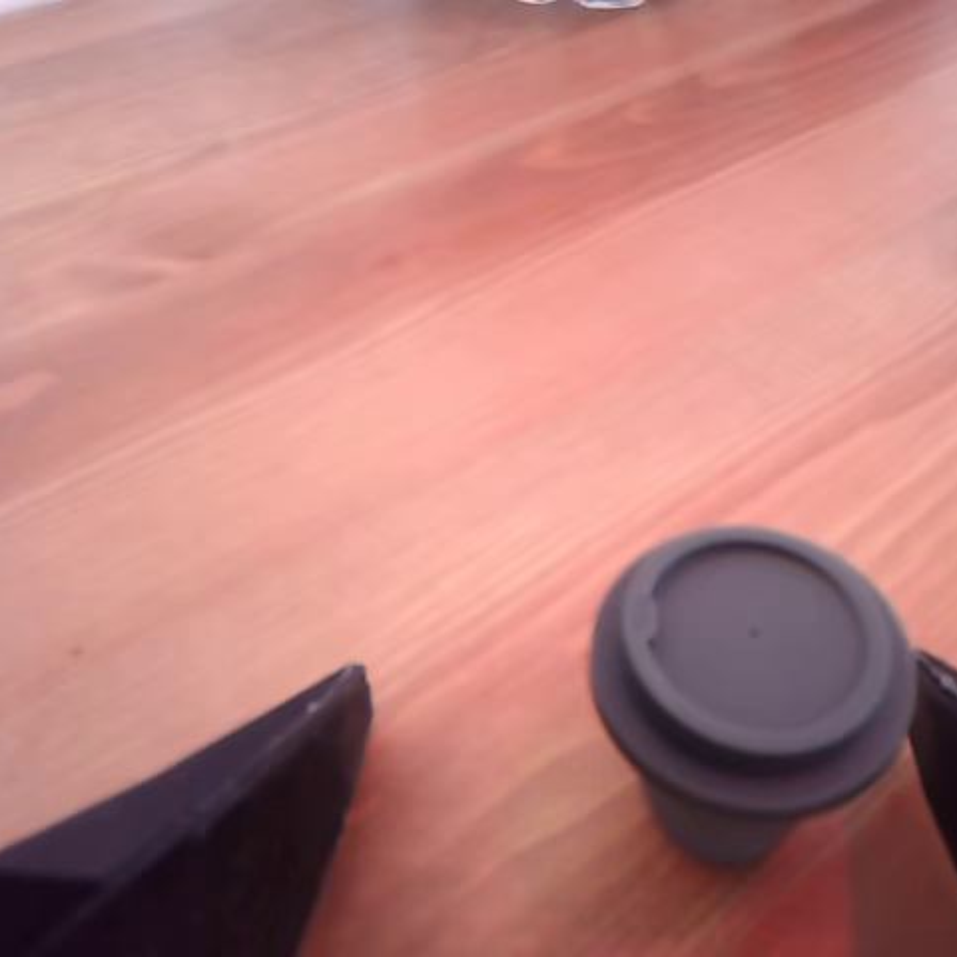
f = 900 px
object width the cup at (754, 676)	3.4 centimeters.
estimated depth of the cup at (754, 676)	9.6 centimeters.
